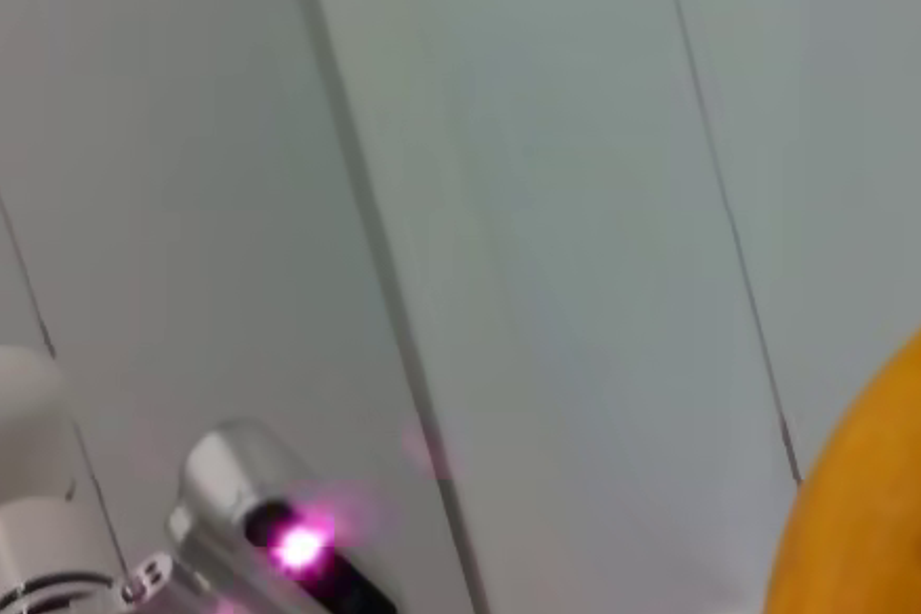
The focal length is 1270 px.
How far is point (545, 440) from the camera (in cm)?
107.5
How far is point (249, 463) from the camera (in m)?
0.429
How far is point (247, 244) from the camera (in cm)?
145.2
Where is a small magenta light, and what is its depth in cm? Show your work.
Pixel: (299, 545)
Opposite edges: (281, 567), (318, 530)
Apparent span = √((318 - 281)² + (567 - 530)²) = 52 px
Actual span ≈ 1.6 cm
Depth = focal length × actual span / apparent span = 1270 × 1.6 / 52 = 39.1 cm
